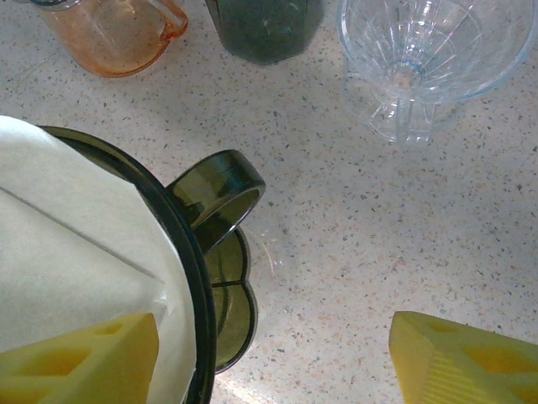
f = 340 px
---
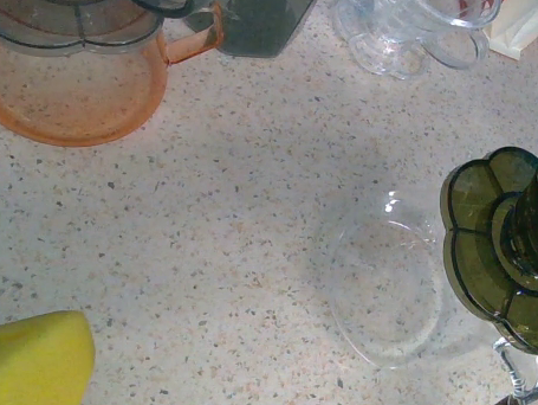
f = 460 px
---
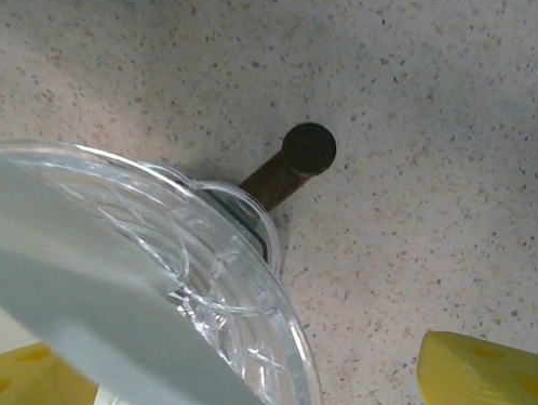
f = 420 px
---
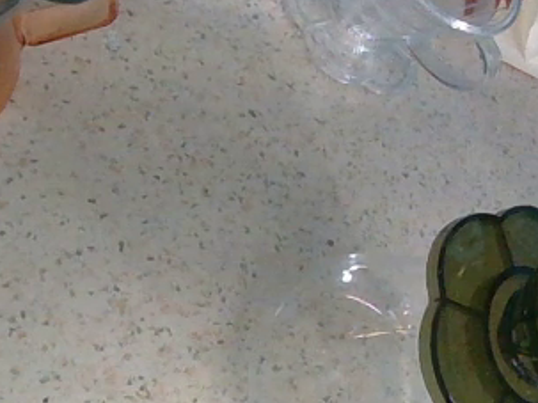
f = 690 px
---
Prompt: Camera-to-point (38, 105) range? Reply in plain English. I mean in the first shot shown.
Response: 31.2 centimetres.

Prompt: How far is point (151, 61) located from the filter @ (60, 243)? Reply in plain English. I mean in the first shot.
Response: 23.6 centimetres or so.

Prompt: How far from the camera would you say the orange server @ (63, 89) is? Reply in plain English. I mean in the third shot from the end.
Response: Depth: 27.6 centimetres.

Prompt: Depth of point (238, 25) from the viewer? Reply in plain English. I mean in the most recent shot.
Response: About 36.0 centimetres from the camera.

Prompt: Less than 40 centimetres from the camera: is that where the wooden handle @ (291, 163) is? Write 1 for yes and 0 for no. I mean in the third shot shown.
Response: 1

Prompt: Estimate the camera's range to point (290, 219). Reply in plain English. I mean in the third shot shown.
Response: Roughly 24.5 centimetres.

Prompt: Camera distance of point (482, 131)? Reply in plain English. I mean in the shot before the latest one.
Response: I'd say 23.7 centimetres.

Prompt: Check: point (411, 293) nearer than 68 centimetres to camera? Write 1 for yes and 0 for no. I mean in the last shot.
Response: 1

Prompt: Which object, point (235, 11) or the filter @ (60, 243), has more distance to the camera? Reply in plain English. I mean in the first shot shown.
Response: Point (235, 11) is the farther one.

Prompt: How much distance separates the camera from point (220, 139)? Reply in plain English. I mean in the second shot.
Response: Point (220, 139) sits about 30.0 centimetres away.

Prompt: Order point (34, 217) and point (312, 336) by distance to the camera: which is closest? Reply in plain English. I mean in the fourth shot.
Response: Point (34, 217), by the look of it.

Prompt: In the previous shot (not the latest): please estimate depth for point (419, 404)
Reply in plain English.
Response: That's 25.4 centimetres.

